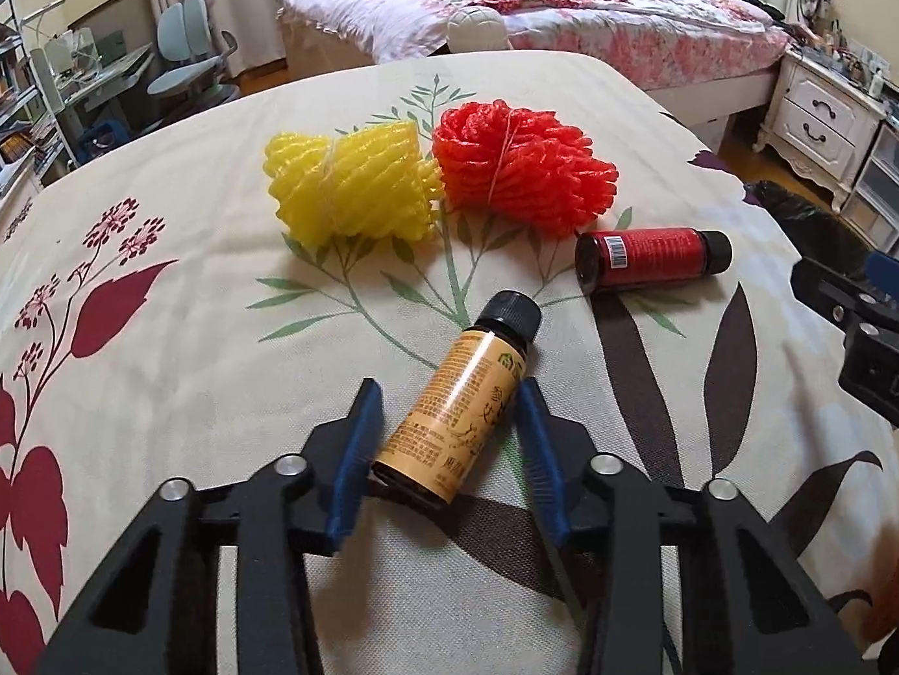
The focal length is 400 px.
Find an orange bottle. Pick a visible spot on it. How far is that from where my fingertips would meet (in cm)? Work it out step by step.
Where the fingertips would meet: pixel (450, 395), depth: about 13.1 cm
Orange bottle: pixel (459, 411), depth: about 10.2 cm
Forward = object depth - fingertip depth = 10.2 - 13.1 = -2.9 cm
Right of the fingertips: about 0.3 cm
Down from the fingertips: about -0.3 cm
Distance = sqrt(forward^2 + right^2 + down^2) = sqrt((-2.9)^2 + 0.3^2 + (-0.3)^2) = 2.9 cm
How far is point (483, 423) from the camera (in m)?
0.10
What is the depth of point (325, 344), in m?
0.14
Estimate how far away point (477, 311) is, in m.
0.15
